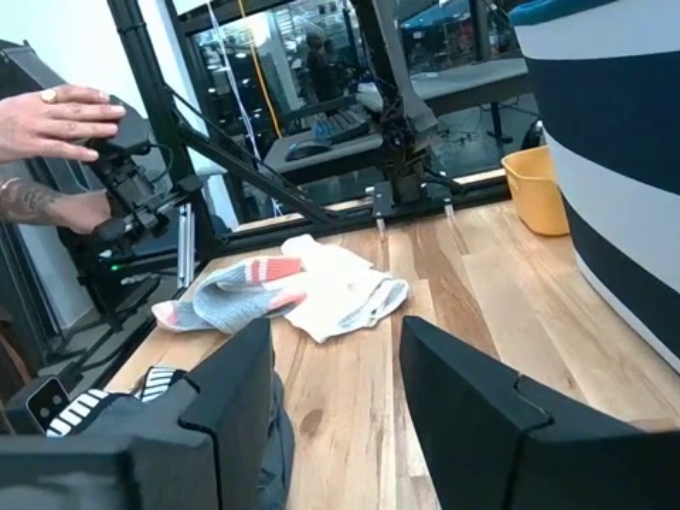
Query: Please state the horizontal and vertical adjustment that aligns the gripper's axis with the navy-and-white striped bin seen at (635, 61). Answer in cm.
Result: right by 13.5, up by 6.5
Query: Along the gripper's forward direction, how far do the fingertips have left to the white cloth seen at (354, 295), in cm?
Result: 36.1
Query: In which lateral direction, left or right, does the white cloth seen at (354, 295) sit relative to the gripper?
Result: right
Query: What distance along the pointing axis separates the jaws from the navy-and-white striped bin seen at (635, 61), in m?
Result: 0.120
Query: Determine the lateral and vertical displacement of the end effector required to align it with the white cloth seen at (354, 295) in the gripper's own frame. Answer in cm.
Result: right by 4.8, down by 16.2
